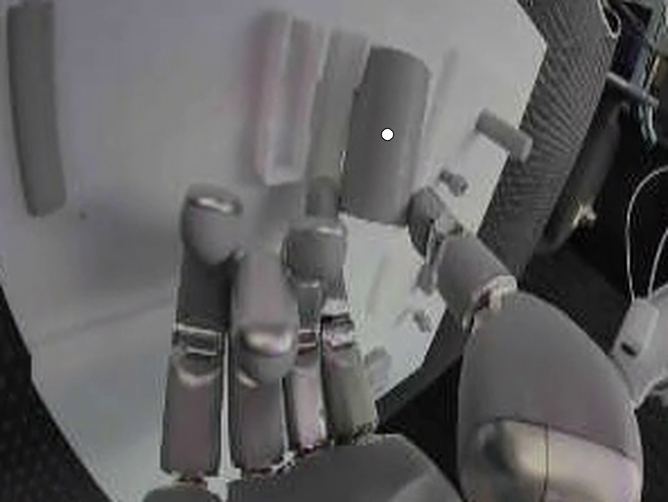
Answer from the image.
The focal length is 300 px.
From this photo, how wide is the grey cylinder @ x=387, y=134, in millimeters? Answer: To fit around the grey cylinder @ x=387, y=134, the fingers should spread 30 mm.
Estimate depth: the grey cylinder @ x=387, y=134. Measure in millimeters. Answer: In this image, the depth of the grey cylinder @ x=387, y=134 is roughly 118 mm.
